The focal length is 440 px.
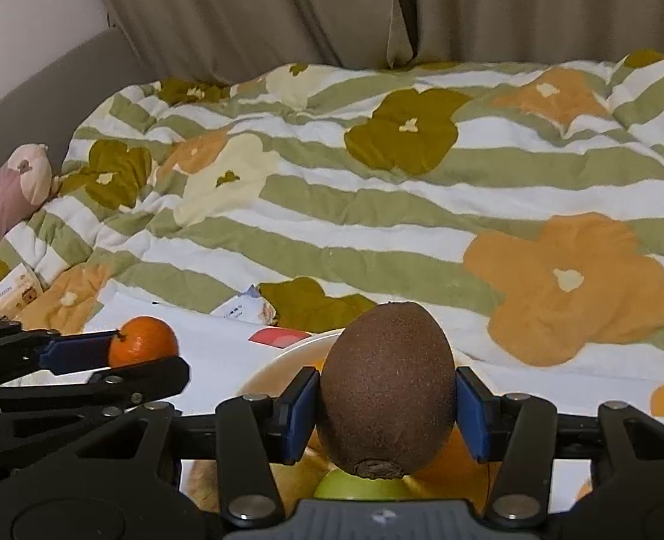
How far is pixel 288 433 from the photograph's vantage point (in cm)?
9.9

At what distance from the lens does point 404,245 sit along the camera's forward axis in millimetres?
651

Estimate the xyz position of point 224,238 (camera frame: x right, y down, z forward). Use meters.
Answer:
(-0.199, -0.058, 0.816)

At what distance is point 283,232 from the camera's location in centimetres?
78.4

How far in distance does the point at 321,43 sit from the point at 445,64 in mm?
387

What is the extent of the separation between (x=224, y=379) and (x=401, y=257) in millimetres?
357

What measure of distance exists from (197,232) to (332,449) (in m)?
0.794

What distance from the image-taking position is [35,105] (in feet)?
3.644

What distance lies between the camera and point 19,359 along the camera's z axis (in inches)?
6.68

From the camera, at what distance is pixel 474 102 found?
2.538ft

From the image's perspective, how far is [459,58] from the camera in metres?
1.087

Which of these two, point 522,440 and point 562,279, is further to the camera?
point 562,279

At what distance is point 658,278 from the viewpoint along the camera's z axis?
0.454 m

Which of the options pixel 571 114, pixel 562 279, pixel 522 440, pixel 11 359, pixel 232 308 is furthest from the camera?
pixel 571 114

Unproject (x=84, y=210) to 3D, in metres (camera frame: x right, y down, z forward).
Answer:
(-0.616, -0.144, 0.986)

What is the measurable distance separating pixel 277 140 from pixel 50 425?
0.916 meters

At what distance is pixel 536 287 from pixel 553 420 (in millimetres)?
491

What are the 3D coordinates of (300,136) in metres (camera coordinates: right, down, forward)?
(-0.073, -0.294, 0.962)

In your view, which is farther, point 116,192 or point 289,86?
point 289,86

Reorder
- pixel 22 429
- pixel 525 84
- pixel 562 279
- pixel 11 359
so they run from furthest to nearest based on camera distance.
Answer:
pixel 525 84
pixel 562 279
pixel 11 359
pixel 22 429

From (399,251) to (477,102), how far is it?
1.174 feet

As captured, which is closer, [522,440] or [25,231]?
[522,440]

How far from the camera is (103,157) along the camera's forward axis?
3.667 ft
